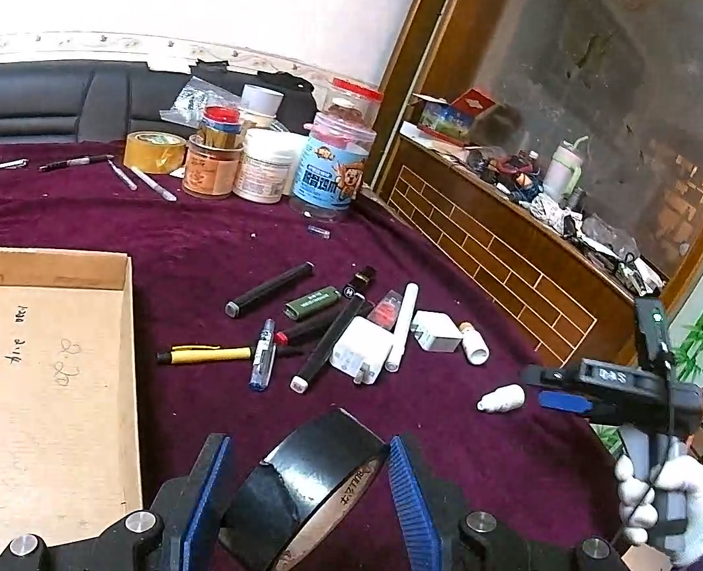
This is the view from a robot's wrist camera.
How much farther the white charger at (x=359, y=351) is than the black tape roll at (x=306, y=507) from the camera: 0.268 m.
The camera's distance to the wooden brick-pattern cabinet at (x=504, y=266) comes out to 1.158 m.
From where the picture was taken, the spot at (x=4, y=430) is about 0.176 m away.
